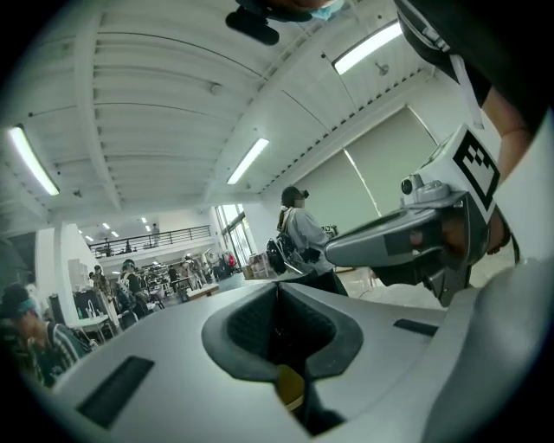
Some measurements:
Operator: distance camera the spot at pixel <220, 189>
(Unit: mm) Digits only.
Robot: 3489
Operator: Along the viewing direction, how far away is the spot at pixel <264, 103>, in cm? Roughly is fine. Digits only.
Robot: 159
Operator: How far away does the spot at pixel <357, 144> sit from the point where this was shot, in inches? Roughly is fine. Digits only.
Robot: 108
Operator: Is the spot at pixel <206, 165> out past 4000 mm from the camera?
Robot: No
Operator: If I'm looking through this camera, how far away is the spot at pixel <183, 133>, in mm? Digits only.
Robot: 1495
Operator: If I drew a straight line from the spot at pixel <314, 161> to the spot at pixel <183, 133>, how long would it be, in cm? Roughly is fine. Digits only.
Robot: 313
